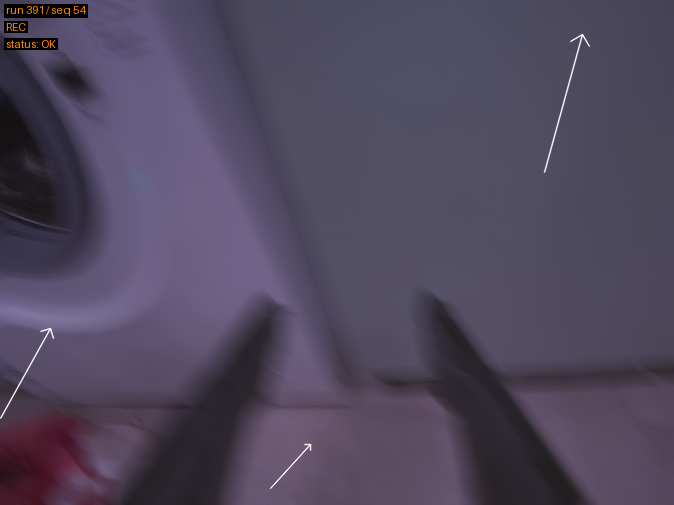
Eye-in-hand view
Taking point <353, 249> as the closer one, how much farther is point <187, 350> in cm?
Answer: 13.8 cm.
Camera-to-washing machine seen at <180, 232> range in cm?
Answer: 30.7 cm.
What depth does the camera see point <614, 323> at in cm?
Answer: 34.2 cm.
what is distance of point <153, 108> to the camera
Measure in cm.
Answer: 23.3 cm.
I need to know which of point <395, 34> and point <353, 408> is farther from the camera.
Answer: Point <353, 408>.
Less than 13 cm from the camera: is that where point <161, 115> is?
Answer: No.
